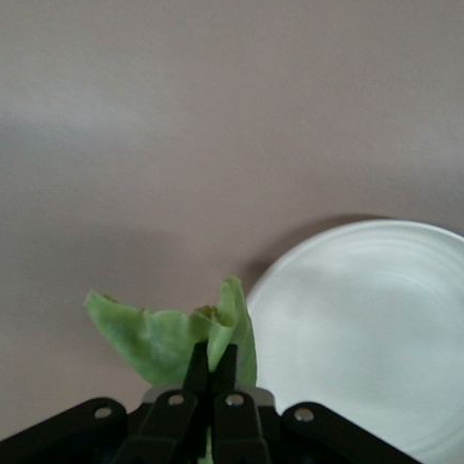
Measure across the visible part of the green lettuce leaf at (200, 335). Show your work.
Real size ≈ 5.6 cm
Opposite edges: (112, 345), (253, 330)
Size in pixels = √((253 - 112)² + (345 - 330)²) = 142 px
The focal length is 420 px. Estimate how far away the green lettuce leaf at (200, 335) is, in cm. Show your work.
Depth = focal length × real size / size in pixels = 420 × 5.6 / 142 = 16.6 cm
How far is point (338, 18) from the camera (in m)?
0.264
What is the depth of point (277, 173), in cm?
28.2
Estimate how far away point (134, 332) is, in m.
0.164
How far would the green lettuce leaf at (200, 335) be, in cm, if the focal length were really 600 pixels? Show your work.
Depth = focal length × real size / size in pixels = 600 × 5.6 / 142 = 23.7 cm
